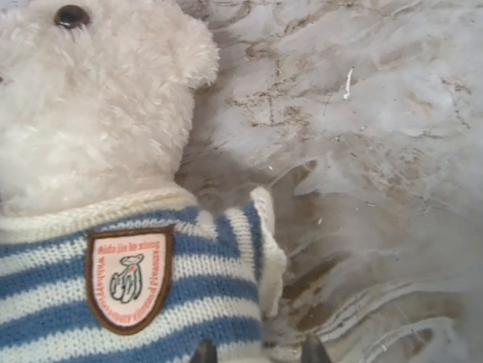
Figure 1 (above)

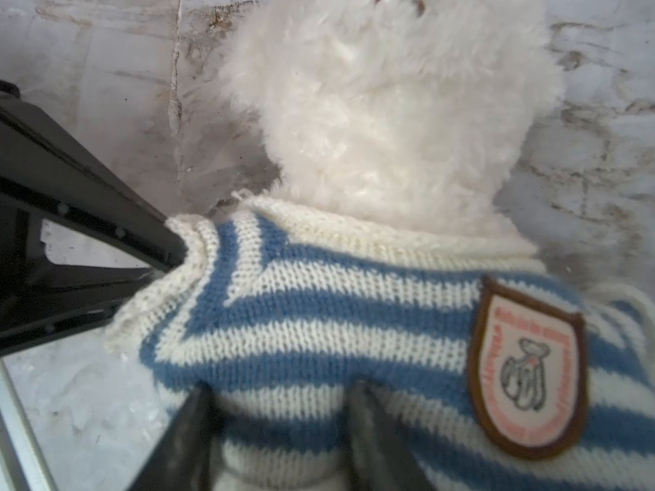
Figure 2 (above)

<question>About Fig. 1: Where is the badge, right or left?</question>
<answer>left</answer>
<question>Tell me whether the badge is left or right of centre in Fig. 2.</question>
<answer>right</answer>
